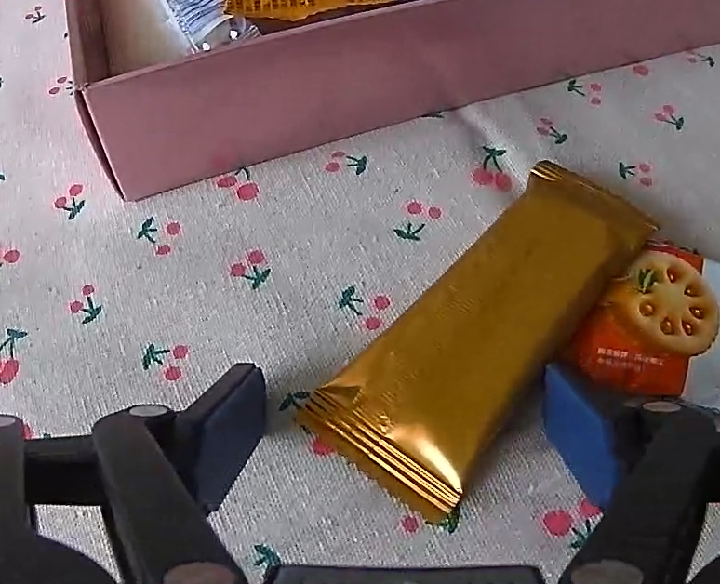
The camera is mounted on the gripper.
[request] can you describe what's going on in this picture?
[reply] a black gripper with blue pads is positioned around a gold wrapped bar on a white cloth with a cherry print. a red and white packet with a lotus root slice on it lies partly under the bar on the right. behind them is an open pink box with a few wrapped items inside.
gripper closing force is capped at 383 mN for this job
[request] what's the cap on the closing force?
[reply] 383 mN
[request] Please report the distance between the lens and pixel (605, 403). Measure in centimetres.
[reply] 11.4 centimetres
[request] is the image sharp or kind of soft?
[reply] a bit soft and grainy
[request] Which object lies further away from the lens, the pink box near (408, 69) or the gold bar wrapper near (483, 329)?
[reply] the pink box
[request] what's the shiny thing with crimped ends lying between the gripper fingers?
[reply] a gold foil-wrapped bar
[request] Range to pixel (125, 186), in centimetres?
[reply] 19.4 centimetres
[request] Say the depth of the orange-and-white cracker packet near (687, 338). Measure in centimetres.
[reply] 16.0 centimetres
